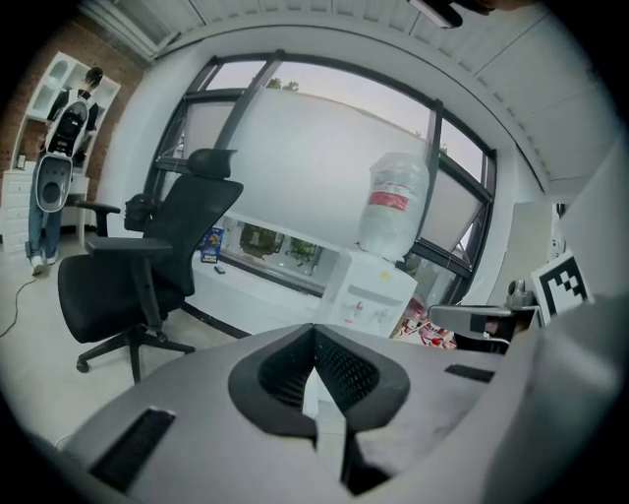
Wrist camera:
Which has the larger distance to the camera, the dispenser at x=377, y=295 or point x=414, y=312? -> That would be point x=414, y=312.
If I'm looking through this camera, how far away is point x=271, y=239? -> 1193 millimeters, roughly.
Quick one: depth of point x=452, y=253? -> The depth is 1137 millimeters.
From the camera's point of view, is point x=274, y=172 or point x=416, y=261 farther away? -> I think point x=416, y=261.
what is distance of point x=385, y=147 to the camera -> About 1003 millimeters.
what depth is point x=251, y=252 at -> I'd estimate 1224 millimeters.
